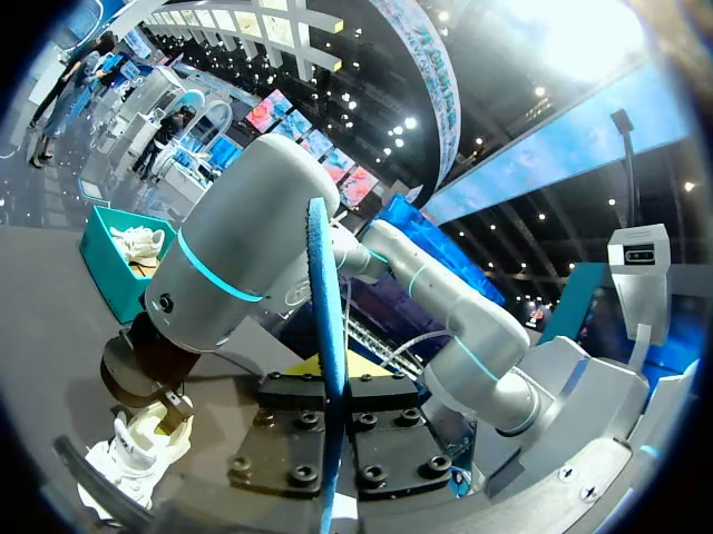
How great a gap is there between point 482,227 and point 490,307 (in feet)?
20.416

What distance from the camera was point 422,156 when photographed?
5.006m

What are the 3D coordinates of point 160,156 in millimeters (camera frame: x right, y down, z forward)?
(-3836, -2256, 3289)

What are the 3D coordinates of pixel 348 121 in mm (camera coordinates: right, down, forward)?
(-4, -4197, 5940)

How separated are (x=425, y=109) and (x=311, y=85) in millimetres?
3374

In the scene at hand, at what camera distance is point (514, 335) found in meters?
0.288

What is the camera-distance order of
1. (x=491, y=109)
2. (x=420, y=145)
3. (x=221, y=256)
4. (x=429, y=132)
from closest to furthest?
(x=221, y=256), (x=491, y=109), (x=429, y=132), (x=420, y=145)

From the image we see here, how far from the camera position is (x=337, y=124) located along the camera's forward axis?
248.23 inches

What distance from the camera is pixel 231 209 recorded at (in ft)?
0.469

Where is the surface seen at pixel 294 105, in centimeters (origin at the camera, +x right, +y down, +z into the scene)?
(-171.2, -515.5, 612.8)

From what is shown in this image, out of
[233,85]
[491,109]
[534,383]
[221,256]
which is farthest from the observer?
[233,85]

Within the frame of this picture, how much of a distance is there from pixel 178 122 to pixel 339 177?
4654 mm

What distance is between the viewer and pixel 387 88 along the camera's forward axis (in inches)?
155.91

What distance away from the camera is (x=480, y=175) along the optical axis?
4.028 meters

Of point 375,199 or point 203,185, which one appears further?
point 375,199

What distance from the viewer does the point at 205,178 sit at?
14.680 feet

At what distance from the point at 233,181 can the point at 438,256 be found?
2.363 metres

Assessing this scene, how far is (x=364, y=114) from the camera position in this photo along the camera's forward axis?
5.175m

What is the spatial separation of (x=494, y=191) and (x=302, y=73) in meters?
5.159

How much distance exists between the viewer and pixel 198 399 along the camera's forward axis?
38.3 cm

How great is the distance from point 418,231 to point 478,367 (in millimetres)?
2094

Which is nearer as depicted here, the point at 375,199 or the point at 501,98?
the point at 501,98
